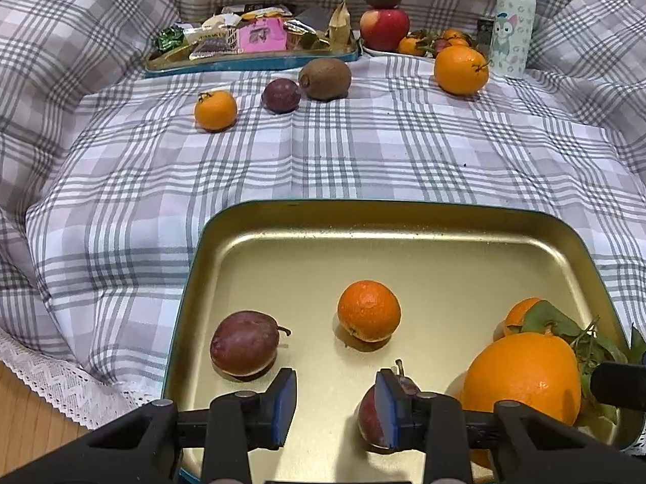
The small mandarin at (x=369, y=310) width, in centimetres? 4.0 centimetres
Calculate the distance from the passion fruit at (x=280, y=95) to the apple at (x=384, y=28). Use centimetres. 24.0 centimetres
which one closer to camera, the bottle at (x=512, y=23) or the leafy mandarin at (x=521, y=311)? the leafy mandarin
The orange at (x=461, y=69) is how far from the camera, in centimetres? 38.4 centimetres
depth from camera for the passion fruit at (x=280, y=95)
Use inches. 13.9 inches
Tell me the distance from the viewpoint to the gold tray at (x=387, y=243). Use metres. 0.297 metres
